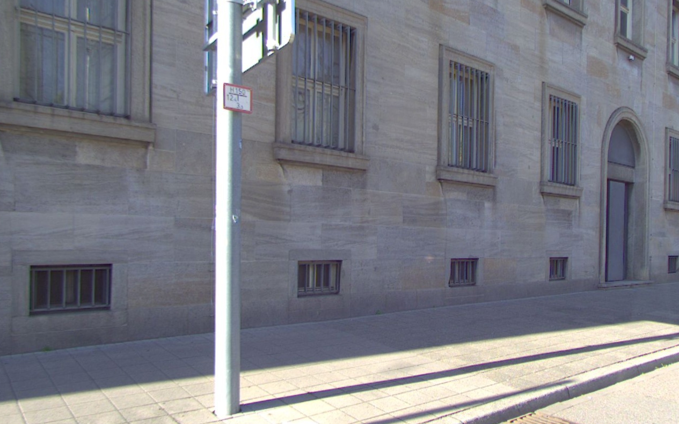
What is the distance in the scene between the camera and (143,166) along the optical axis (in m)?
6.76

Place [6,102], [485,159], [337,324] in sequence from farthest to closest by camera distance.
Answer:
[485,159]
[337,324]
[6,102]

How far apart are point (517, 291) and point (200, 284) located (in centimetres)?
689

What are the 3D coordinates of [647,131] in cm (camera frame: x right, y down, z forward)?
(880, -223, 1467)

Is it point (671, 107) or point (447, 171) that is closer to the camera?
point (447, 171)

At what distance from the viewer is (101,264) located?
256 inches

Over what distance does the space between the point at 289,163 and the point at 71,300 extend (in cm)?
329

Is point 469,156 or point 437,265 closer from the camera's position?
point 437,265

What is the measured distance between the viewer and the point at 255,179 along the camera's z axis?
7.59m

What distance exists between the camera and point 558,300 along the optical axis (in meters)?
10.7

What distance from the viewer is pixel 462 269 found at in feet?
34.1

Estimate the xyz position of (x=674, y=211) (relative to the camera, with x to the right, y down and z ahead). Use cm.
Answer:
(1044, -3, 1583)

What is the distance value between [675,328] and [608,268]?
223 inches

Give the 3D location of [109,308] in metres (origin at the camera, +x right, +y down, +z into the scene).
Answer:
(-2.70, 1.11, 6.51)

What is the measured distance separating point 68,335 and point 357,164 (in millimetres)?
4563

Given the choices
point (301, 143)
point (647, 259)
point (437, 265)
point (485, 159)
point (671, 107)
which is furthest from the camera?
point (671, 107)

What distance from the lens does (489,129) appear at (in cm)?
1048

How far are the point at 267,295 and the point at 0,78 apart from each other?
3.90m

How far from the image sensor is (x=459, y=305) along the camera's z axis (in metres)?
9.58

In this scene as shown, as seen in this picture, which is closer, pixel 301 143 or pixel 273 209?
pixel 273 209

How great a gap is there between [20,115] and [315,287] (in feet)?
14.0

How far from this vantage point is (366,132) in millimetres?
8709

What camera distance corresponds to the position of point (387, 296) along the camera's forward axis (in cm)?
893
